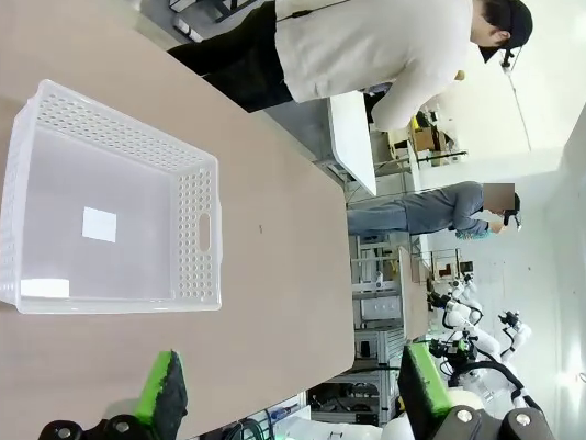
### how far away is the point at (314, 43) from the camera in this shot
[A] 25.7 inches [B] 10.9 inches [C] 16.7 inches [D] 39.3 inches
D

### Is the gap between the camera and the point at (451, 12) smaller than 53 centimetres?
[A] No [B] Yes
A

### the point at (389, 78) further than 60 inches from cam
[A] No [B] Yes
A

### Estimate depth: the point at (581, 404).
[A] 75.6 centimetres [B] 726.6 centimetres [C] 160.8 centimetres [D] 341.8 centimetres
D

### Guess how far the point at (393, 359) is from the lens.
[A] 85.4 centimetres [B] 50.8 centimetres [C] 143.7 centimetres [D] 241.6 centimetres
D

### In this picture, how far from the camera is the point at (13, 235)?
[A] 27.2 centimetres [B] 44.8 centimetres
A

